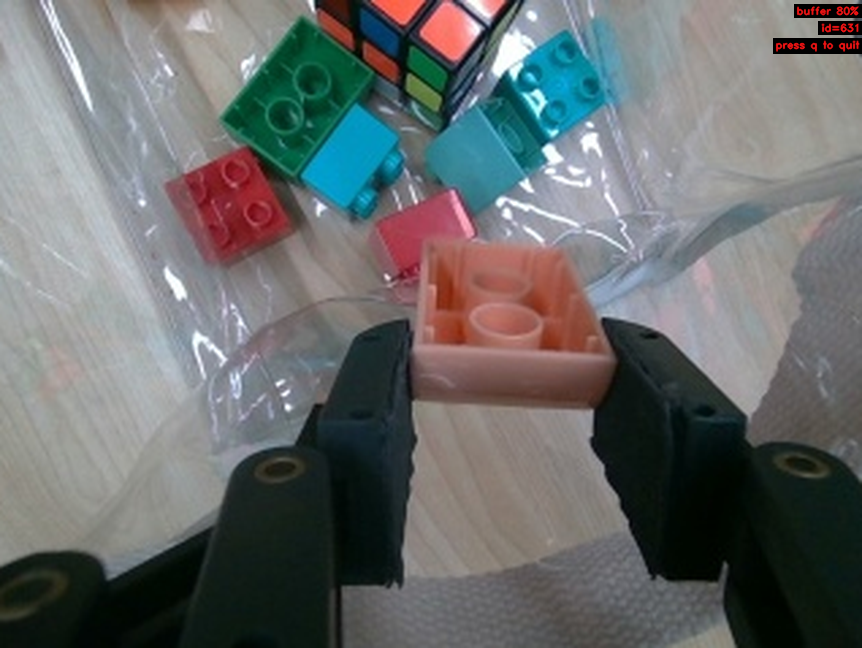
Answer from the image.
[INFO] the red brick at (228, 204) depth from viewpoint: 20.6 centimeters.
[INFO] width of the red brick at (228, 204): 3.2 centimeters.
